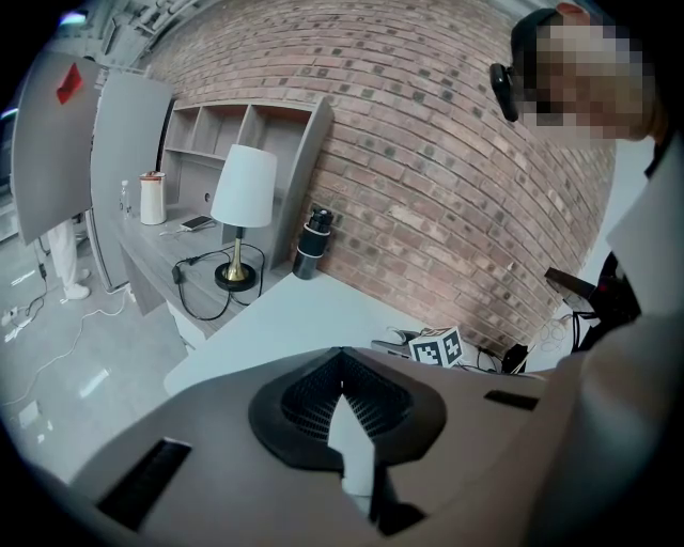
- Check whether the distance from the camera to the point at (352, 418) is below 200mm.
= No
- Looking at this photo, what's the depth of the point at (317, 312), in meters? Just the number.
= 0.475
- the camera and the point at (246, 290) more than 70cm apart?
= No
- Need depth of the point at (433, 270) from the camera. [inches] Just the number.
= 22.2
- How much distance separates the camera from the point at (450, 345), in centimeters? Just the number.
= 24.4
